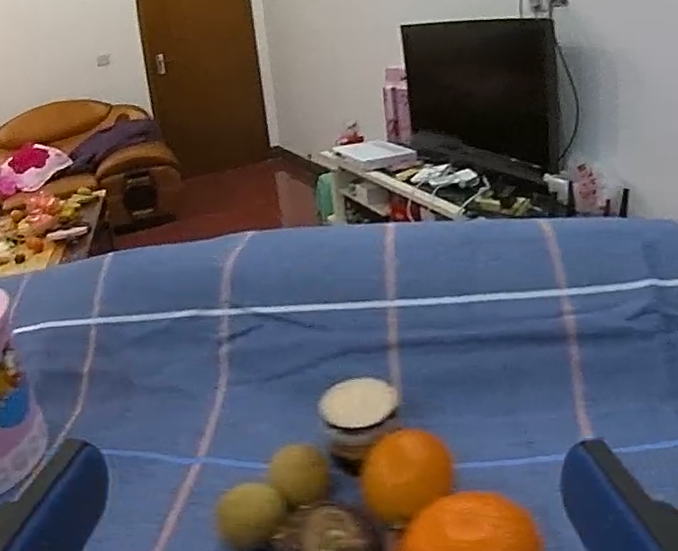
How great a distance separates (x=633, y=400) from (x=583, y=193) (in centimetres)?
124.8

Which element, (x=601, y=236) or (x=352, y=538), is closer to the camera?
(x=352, y=538)

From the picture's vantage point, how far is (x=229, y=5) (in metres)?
3.893

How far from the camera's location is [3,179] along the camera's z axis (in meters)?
2.801

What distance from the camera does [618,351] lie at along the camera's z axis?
24.9 centimetres

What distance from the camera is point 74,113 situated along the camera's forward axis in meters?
3.375

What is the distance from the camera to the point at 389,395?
230 millimetres

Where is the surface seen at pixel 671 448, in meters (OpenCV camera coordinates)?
(0.153, 0.078, 0.210)

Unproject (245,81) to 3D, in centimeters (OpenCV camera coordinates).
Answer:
(-74.3, -154.7, 415.6)

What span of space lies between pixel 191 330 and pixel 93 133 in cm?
348.4

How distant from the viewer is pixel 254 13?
3995mm

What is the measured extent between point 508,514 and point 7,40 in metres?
4.374

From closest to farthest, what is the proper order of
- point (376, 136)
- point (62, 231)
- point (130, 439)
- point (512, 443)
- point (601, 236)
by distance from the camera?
point (512, 443)
point (130, 439)
point (601, 236)
point (62, 231)
point (376, 136)

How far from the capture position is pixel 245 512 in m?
0.187

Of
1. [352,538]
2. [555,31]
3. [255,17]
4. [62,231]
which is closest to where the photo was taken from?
[352,538]

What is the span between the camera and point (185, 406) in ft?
0.899

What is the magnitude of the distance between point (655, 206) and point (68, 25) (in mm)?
3938

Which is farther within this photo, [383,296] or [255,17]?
[255,17]

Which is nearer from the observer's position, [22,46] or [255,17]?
[22,46]

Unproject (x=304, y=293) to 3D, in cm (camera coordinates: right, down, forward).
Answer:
(-1.8, 1.0, 29.3)

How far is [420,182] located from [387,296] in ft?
5.119

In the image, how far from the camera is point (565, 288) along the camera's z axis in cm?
26.9

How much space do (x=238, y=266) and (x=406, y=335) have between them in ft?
0.341
